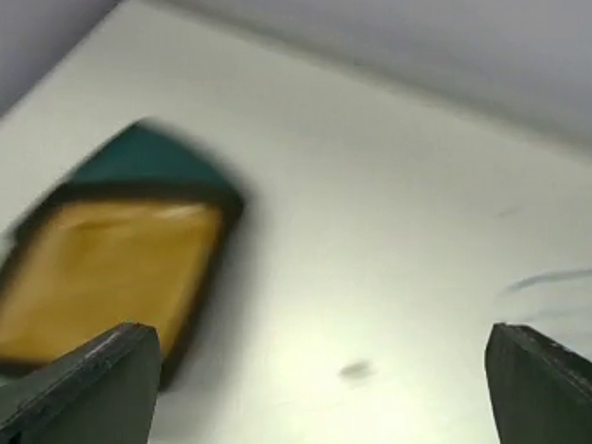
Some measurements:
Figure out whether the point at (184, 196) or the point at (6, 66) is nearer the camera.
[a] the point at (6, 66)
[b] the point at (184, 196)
b
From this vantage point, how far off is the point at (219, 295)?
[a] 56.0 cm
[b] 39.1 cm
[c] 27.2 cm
a
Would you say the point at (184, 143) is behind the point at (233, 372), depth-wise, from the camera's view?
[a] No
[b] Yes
b
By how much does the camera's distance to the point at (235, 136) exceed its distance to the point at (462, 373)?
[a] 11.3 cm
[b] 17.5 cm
b
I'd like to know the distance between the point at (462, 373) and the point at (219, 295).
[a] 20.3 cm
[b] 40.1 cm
a
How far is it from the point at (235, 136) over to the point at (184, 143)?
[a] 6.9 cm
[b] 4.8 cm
b
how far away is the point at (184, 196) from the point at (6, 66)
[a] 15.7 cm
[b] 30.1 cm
b
